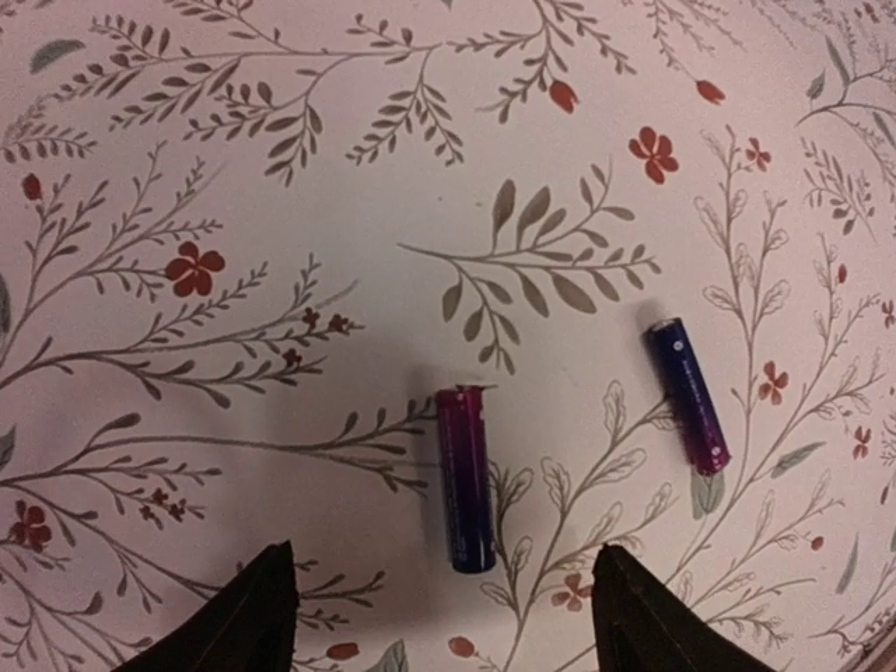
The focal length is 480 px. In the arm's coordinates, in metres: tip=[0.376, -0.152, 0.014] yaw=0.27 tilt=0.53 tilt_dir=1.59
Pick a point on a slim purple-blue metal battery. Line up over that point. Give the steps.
Slim purple-blue metal battery: pixel (667, 336)
Where the gripper would land: (439, 554)
Offset right in the image ≈ 0.058 m
Offset up in the image ≈ 0.050 m
Image right, in the arm's axes = (cos(yaw), sin(yaw)) = (cos(0.27), sin(0.27)) = (0.964, 0.267)
Image up, in the arm's axes = (-sin(yaw), cos(yaw)) = (-0.267, 0.964)
Move = offset right * image right + offset up * image up = 0.058 * (0.964, 0.267) + 0.050 * (-0.267, 0.964) = (0.043, 0.064) m
Target = tip + move = (0.376, -0.152) + (0.043, 0.064) = (0.419, -0.088) m
Distance to move = sqrt(0.043^2 + 0.064^2) = 0.077 m
Already lined up (within 0.02 m)? 0.077 >= 0.02, so no
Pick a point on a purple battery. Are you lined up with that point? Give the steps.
Purple battery: pixel (462, 426)
Where the gripper would land: (439, 554)
Offset right in the image ≈ 0.005 m
Offset up in the image ≈ 0.032 m
Image right, in the arm's axes = (cos(yaw), sin(yaw)) = (cos(0.27), sin(0.27)) = (0.964, 0.267)
Image up, in the arm's axes = (-sin(yaw), cos(yaw)) = (-0.267, 0.964)
Move = offset right * image right + offset up * image up = 0.005 * (0.964, 0.267) + 0.032 * (-0.267, 0.964) = (-0.004, 0.032) m
Target = tip + move = (0.376, -0.152) + (-0.004, 0.032) = (0.372, -0.120) m
Distance to move = sqrt((-0.004)^2 + 0.032^2) = 0.032 m
Lined up (within 0.02 m)? 0.032 >= 0.02, so no
